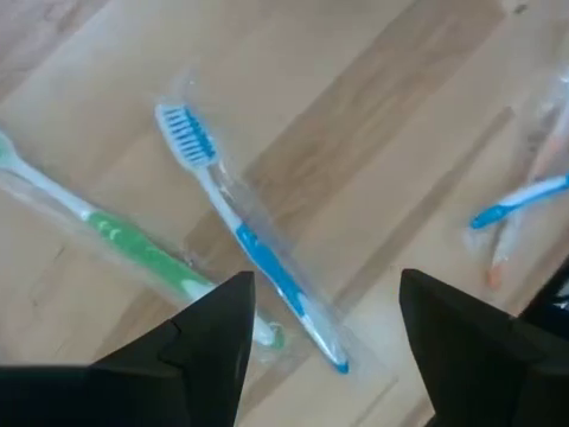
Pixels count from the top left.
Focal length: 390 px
<question>Would you say the blue-and-white toothbrush at (551, 185) is less than 11 centimeters from the gripper's fingertips?</question>
<answer>no</answer>
